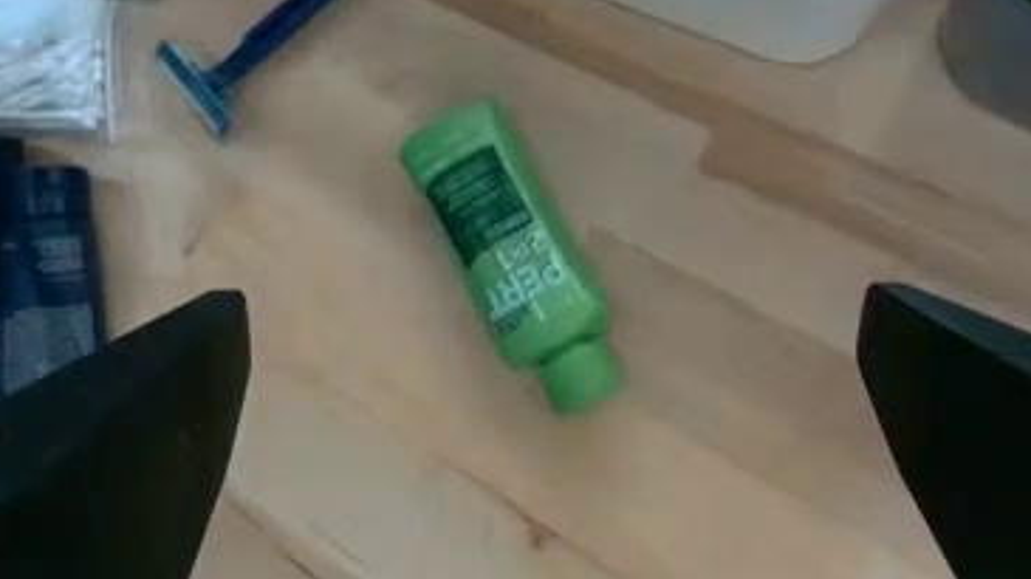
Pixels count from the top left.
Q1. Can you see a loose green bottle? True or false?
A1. true

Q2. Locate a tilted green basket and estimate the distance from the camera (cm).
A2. I can't see the tilted green basket here.

